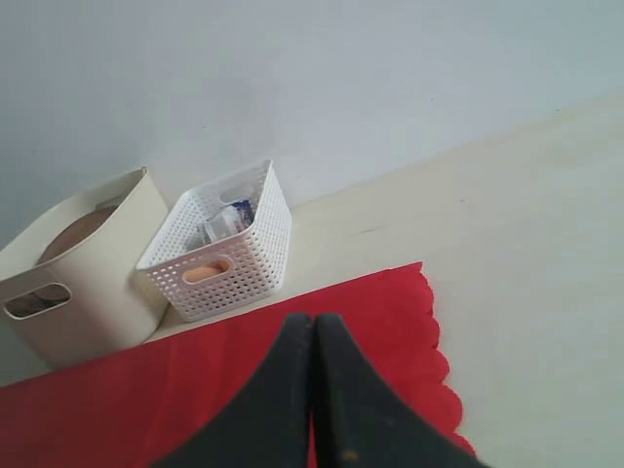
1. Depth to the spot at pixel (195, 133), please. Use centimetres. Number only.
67.5
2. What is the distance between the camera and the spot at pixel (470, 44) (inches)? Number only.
23.9
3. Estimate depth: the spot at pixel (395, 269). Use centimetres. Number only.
47.1
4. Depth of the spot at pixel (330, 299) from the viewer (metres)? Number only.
0.470
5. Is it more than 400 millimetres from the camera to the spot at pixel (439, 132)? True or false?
True.
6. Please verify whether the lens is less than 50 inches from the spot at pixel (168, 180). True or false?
True.
